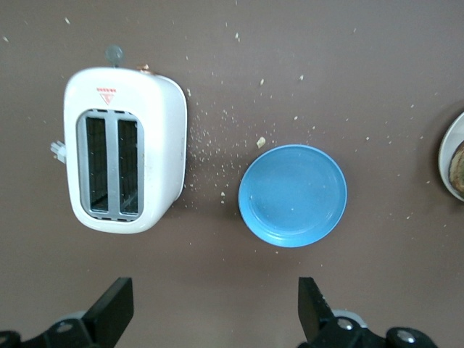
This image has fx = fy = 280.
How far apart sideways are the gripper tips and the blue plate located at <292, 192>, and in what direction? right by 11.9 cm
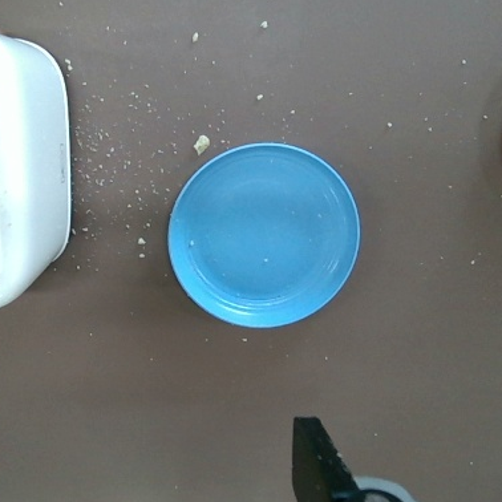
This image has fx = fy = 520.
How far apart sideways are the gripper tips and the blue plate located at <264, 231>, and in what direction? right by 10.4 cm
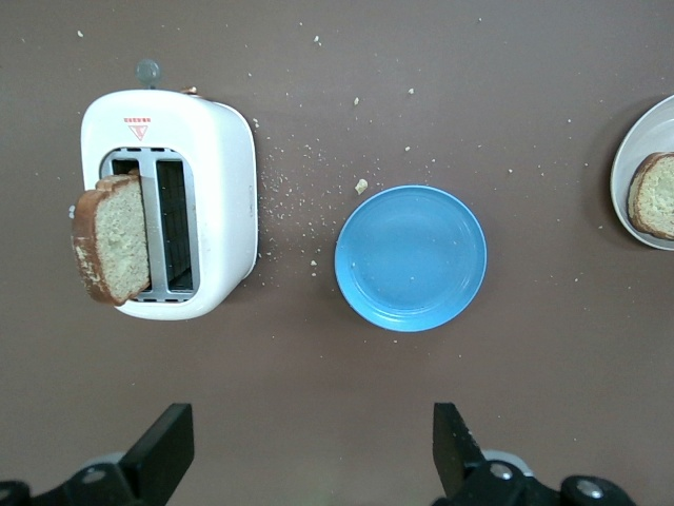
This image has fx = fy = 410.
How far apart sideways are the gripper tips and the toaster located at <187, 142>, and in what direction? left by 12.8 cm
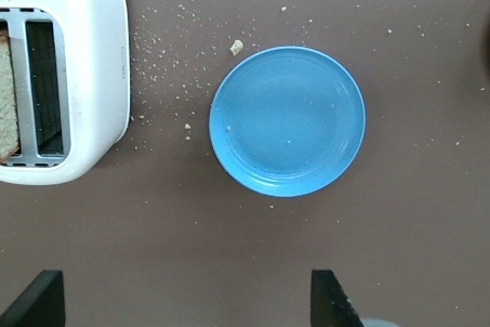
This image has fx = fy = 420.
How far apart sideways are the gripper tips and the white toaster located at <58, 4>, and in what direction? left by 12.8 cm
